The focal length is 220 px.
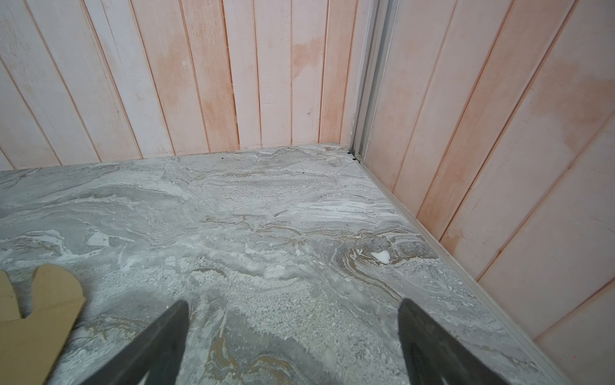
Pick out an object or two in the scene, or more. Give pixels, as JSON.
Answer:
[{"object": "paper box", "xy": [33, 317]}]

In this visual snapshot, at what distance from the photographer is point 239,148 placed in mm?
487

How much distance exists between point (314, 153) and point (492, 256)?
324 mm

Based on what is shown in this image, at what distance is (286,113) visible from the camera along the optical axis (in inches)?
18.54

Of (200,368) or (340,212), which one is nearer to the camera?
(200,368)

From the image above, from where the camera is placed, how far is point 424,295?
0.224 metres

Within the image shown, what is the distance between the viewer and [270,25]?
0.389 meters

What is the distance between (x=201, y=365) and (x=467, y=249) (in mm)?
349

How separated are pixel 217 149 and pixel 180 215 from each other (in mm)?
201

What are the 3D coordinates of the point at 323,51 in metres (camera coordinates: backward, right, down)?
(-0.427, 0.061, -0.256)

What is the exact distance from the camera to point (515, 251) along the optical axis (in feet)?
0.797

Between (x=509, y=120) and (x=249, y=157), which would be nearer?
(x=509, y=120)

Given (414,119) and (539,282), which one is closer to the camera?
(539,282)

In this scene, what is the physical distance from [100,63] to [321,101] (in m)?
0.406

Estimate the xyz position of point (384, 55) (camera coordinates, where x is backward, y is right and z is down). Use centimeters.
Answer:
(-41.4, 17.8, -24.0)

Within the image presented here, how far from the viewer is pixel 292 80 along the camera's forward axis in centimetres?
44.2

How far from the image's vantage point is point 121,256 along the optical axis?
25.7 cm

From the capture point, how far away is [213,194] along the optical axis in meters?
0.355
